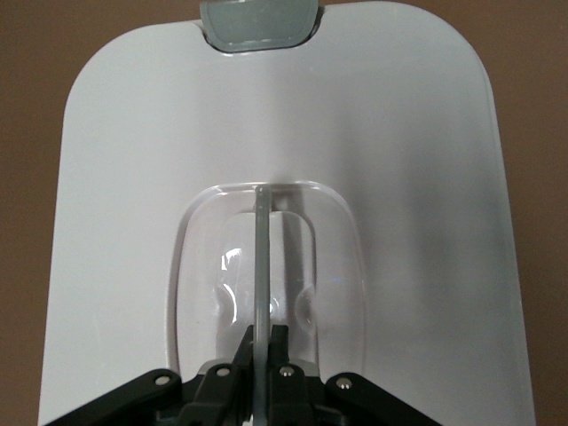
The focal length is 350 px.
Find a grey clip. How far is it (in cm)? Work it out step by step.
Position in the image: (240, 26)
Endpoints: (204, 26), (313, 26)
Size in the image = 313 - 204 = 109 px
Actual size: about 7.7 cm
Distance = focal length * actual size / size in the image = 350 * 7.7 / 109 = 24.7 cm
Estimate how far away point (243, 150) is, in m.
0.231
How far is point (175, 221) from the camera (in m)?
0.229
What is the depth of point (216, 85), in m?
0.242
